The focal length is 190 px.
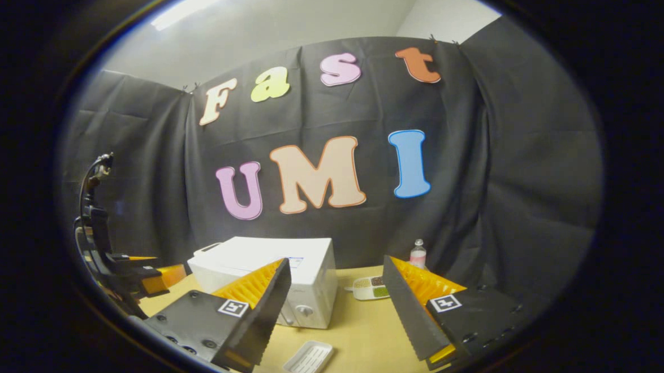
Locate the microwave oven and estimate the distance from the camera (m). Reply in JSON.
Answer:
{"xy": [310, 279], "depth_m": 0.335}

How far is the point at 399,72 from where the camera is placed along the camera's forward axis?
61.9 cm

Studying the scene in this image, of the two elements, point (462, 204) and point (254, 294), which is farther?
point (462, 204)

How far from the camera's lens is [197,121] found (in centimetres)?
77.5

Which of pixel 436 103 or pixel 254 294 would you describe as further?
pixel 436 103

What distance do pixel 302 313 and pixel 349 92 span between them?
0.87 metres

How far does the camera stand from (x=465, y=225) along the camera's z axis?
63.9cm

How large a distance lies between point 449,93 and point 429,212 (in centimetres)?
62.1

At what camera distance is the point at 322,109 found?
686 millimetres

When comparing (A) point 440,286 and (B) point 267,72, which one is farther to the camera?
(B) point 267,72

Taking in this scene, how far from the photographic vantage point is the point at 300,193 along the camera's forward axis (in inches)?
28.62

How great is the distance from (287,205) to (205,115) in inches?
29.79

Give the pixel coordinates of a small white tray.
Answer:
[309,358]

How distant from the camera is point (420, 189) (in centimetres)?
66.1

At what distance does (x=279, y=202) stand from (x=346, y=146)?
1.260ft

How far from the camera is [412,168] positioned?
2.156ft

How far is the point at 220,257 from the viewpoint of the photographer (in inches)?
17.11

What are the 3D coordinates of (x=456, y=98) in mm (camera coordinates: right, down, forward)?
(564, -454, 582)

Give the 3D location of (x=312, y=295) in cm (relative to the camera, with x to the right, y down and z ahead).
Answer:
(-4.1, 26.4, 32.0)
